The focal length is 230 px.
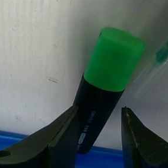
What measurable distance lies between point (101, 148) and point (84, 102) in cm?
6.5

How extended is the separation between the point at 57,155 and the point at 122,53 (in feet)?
0.20

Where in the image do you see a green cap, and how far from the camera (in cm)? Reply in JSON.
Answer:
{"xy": [104, 84], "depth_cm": 13.7}

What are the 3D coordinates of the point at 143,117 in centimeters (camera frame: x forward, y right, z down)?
(17.1, 4.5, 2.5)

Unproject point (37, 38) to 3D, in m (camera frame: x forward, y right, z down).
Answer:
(0.141, -0.027, -0.027)

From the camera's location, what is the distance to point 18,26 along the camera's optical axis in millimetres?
138

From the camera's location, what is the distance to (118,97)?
147 mm

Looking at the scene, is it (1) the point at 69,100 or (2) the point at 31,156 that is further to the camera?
(1) the point at 69,100

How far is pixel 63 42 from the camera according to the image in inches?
5.55

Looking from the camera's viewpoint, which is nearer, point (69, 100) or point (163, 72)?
point (163, 72)

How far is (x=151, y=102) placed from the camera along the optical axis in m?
0.16

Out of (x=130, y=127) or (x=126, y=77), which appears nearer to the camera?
(x=130, y=127)

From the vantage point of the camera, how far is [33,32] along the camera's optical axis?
139 mm

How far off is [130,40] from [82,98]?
0.05 metres

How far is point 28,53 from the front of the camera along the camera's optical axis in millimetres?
148

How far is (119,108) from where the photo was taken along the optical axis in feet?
0.55

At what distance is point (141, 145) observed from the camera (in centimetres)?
8.4

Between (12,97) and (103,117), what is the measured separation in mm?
66
